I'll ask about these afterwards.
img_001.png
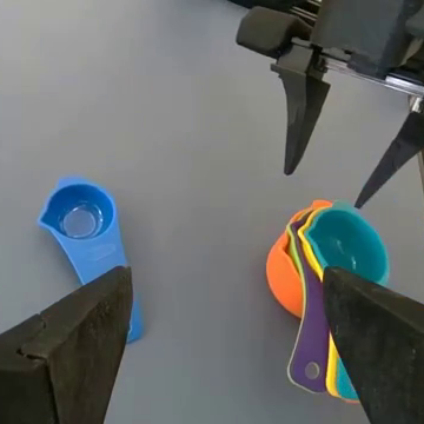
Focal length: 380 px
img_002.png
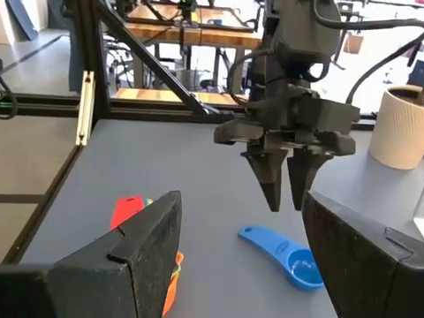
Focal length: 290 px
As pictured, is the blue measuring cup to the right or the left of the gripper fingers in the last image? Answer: right
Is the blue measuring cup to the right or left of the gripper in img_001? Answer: left
